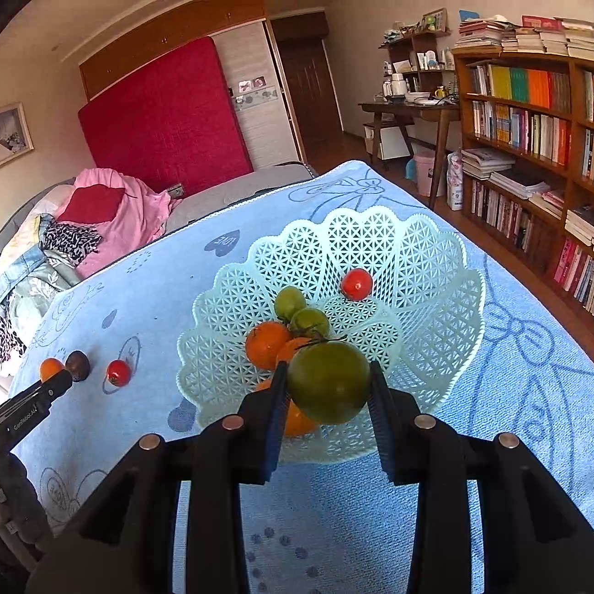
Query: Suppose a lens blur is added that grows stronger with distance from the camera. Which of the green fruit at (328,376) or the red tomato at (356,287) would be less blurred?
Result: the green fruit
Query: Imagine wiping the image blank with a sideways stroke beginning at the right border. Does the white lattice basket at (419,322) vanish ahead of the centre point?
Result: yes
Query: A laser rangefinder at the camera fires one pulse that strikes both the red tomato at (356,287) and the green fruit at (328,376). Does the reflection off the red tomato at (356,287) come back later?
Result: yes
